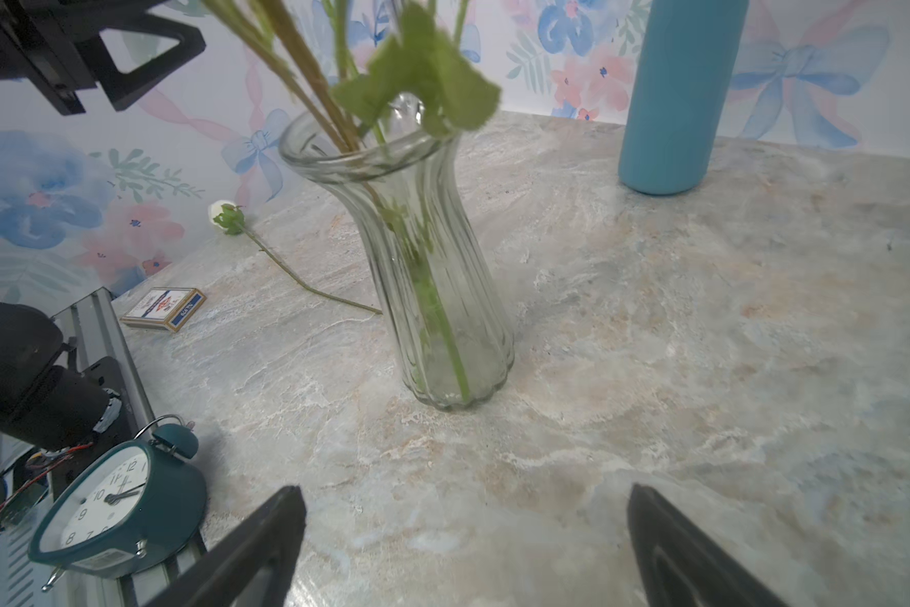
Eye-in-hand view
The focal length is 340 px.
Q: Is the blue vase near (692, 37) less than 0.2 meters away from the gripper tips or not? (yes/no)
A: no
